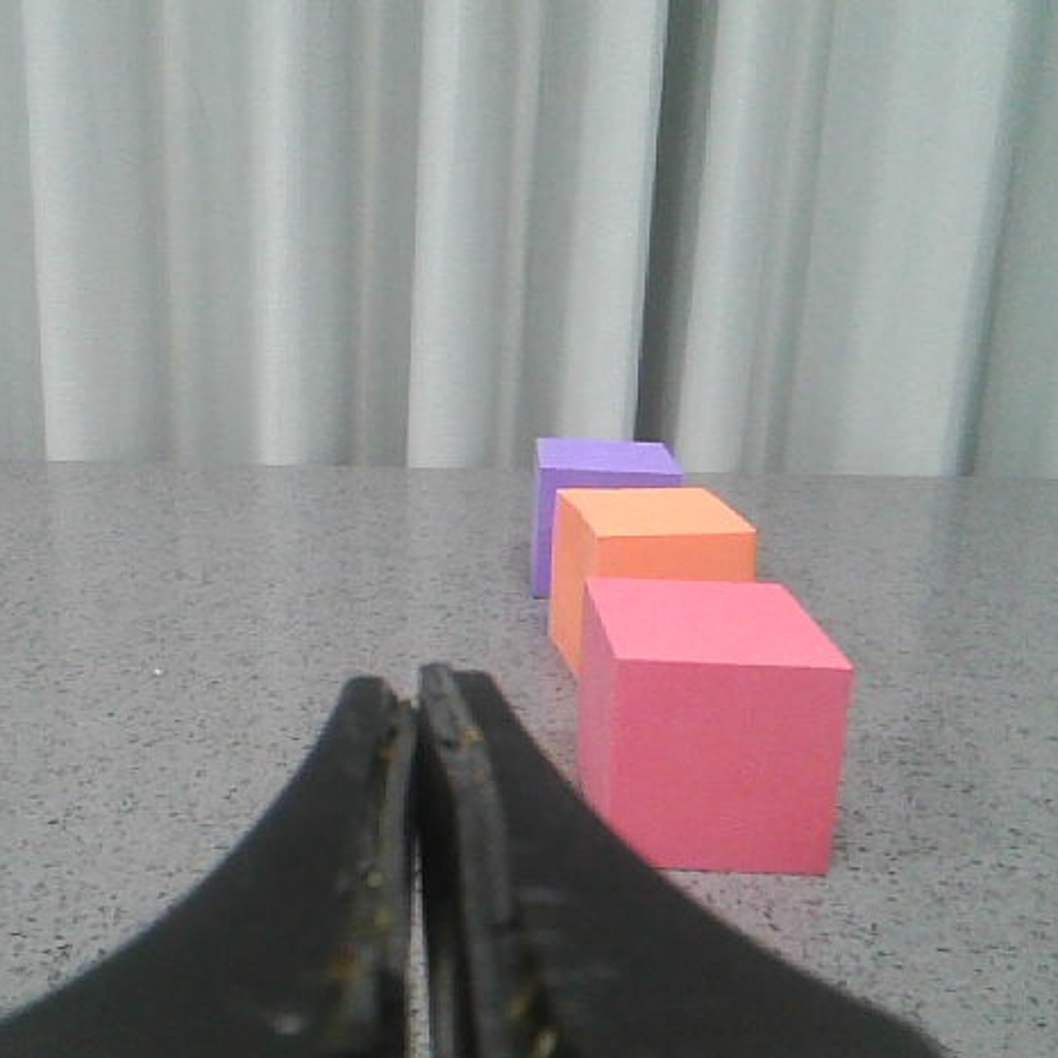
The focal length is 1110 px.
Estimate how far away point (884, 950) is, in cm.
26.9
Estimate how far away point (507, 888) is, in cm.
7.2
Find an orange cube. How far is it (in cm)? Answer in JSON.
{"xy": [616, 532], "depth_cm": 38.5}
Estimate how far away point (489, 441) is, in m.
0.732
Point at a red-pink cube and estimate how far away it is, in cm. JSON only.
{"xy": [716, 686], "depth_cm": 28.4}
